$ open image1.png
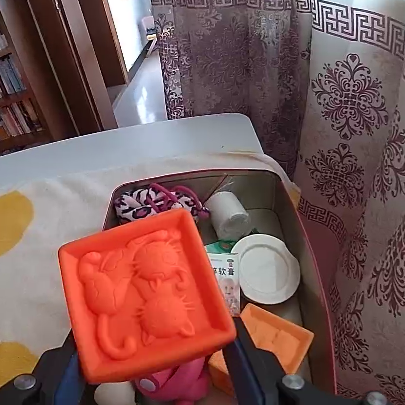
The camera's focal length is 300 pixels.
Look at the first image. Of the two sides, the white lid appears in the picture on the right.
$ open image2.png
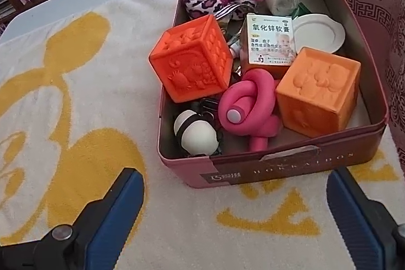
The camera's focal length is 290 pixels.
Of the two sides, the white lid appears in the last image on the right.
